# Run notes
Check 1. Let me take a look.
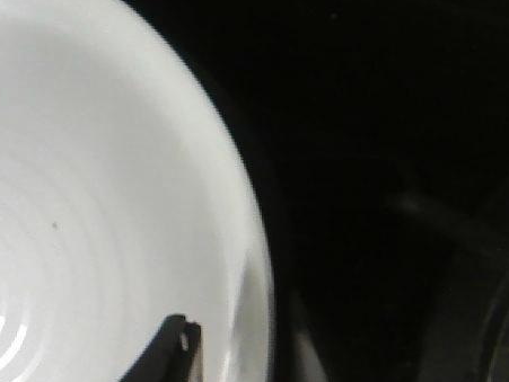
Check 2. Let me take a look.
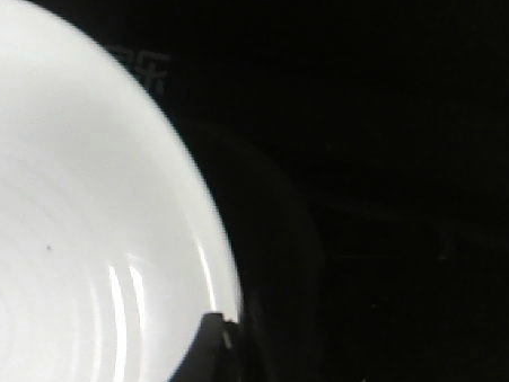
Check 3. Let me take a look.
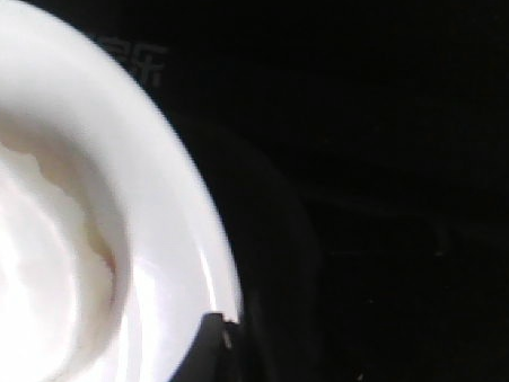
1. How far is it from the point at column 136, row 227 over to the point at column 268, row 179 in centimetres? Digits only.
6.7
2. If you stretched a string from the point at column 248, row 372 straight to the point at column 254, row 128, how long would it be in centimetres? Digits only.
11.1
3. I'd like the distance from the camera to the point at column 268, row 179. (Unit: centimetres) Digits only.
19.4
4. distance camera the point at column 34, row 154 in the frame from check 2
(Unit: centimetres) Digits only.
15.1
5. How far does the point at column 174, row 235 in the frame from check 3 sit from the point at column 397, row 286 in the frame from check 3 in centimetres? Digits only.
8.5
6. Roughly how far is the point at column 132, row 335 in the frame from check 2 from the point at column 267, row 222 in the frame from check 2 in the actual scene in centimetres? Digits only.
6.6
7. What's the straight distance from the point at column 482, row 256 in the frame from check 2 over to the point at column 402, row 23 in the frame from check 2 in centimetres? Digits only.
8.0
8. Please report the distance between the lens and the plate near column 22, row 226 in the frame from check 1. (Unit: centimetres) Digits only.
14.8
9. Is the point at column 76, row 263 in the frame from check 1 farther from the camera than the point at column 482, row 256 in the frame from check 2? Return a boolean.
False
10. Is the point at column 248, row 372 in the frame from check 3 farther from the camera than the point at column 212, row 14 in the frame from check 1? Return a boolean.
False
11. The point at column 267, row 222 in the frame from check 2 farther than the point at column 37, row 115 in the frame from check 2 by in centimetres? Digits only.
4.4
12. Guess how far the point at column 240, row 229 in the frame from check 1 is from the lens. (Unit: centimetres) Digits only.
12.8
